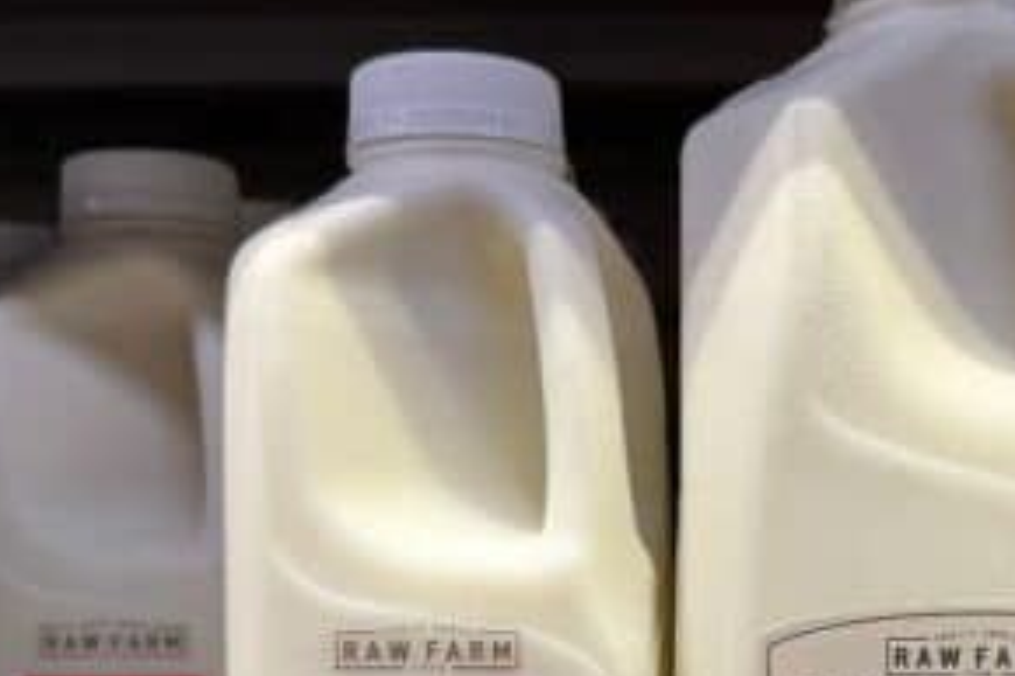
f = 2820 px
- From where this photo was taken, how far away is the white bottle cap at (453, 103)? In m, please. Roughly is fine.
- It's 0.56 metres away.
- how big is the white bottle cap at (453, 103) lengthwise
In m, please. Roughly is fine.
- Roughly 0.04 metres.
